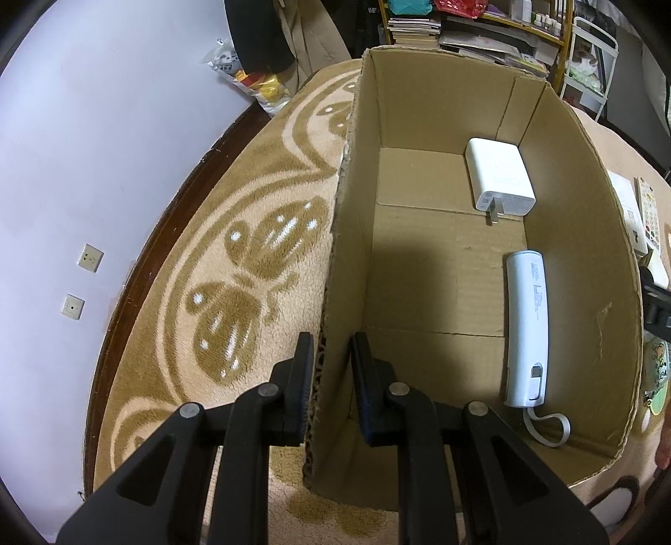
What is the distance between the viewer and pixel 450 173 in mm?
205

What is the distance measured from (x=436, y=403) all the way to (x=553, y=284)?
0.446ft

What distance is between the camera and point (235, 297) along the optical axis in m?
0.232

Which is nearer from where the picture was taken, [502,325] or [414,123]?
[502,325]

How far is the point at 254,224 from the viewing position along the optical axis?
0.260m

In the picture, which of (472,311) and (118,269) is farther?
(118,269)

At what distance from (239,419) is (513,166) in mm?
245

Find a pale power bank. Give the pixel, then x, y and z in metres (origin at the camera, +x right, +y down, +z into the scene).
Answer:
(529, 327), at (0.131, 0.036, 0.132)

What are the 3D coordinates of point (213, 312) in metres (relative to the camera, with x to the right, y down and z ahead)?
(-0.115, 0.038, 0.233)

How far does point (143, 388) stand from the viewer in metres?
0.224

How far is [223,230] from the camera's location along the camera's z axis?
270 mm

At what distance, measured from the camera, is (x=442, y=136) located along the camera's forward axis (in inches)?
7.68

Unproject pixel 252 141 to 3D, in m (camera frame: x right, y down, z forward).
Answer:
(-0.114, -0.191, 0.329)

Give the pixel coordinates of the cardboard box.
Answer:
[579,235]

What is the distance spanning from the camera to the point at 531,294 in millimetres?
138

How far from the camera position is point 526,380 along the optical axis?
12.1 centimetres

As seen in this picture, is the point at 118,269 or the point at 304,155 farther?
the point at 118,269

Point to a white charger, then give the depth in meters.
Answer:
(499, 180), 0.163 meters

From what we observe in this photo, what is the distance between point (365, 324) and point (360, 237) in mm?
71

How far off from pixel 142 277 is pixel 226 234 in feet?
2.937
